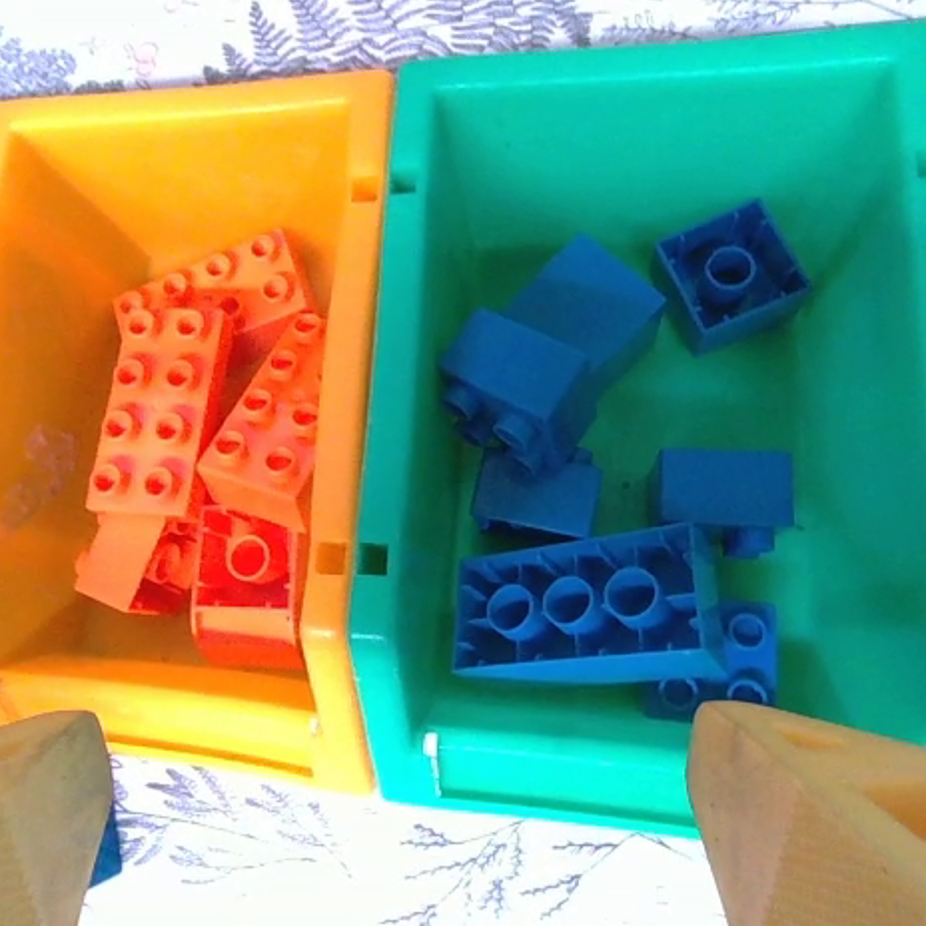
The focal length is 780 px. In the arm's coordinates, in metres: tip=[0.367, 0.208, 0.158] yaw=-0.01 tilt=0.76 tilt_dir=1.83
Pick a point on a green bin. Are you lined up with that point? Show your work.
Green bin: at (863, 108)
Going straight down, the gripper lands at: (499, 708)
Offset right in the picture ≈ 0.094 m
Offset up in the picture ≈ 0.130 m
Picture right, in the arm's axes = (cos(yaw), sin(yaw)) = (cos(-0.01), sin(-0.01)) = (1.000, -0.010)
Picture up, in the arm's axes = (-sin(yaw), cos(yaw)) = (0.010, 1.000)
Move = offset right × picture right + offset up × picture up = 0.094 × (1.000, -0.010) + 0.130 × (0.010, 1.000) = (0.095, 0.129) m
Target = tip + move = (0.367, 0.208) + (0.095, 0.129) = (0.462, 0.337) m
Length of the move = √(0.095² + 0.129²) = 0.160 m
Lined up (within 0.02 m)? 0.160 ≥ 0.02, so no
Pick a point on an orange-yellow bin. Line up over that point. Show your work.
Orange-yellow bin: at (44, 188)
Going straight down, the gripper lands at: (499, 708)
Offset right in the picture ≈ -0.122 m
Offset up in the picture ≈ 0.149 m
Picture right, in the arm's axes = (cos(yaw), sin(yaw)) = (cos(-0.01), sin(-0.01)) = (1.000, -0.010)
Picture up, in the arm's axes = (-sin(yaw), cos(yaw)) = (0.010, 1.000)
Move = offset right × picture right + offset up × picture up = -0.122 × (1.000, -0.010) + 0.149 × (0.010, 1.000) = (-0.121, 0.150) m
Target = tip + move = (0.367, 0.208) + (-0.121, 0.150) = (0.246, 0.358) m
Length of the move = √((-0.121)² + 0.150²) = 0.193 m
Lined up before the move (within 0.02 m)? 0.193 ≥ 0.02, so no
